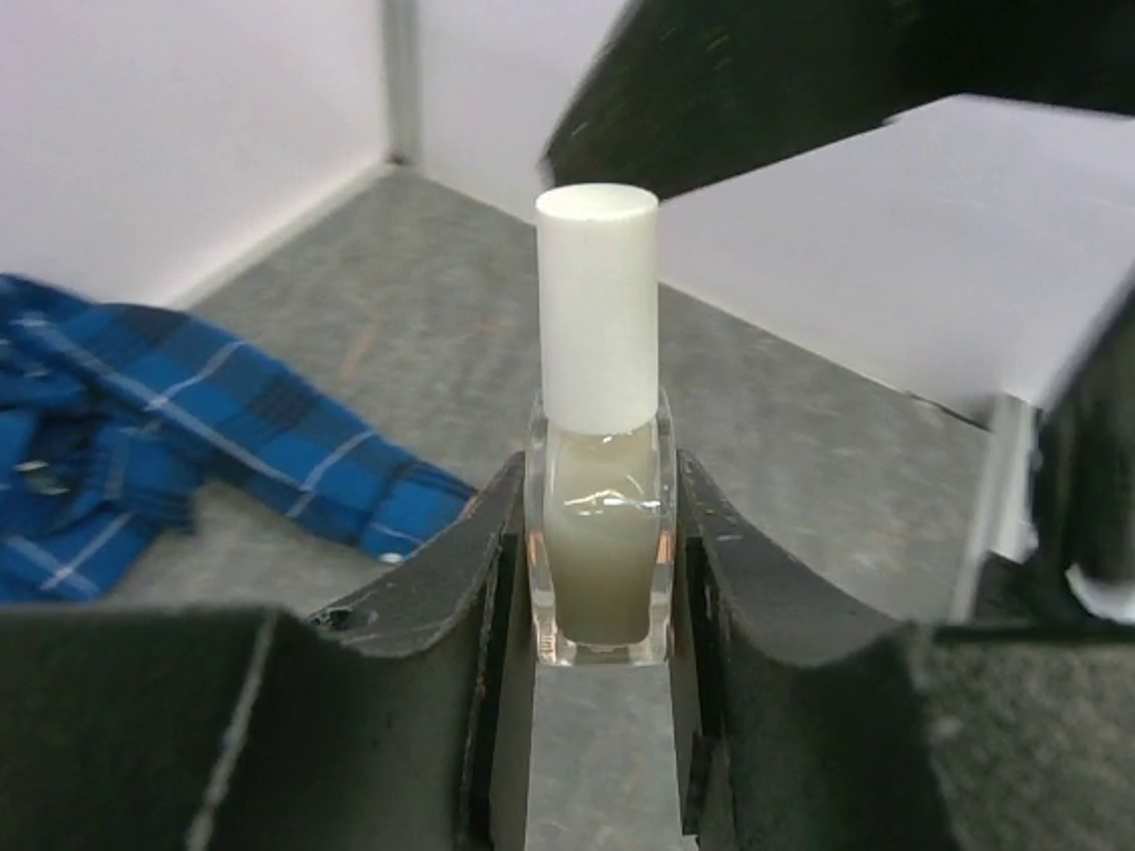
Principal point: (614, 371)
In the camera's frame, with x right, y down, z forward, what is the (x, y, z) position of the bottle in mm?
-2, 9, 108

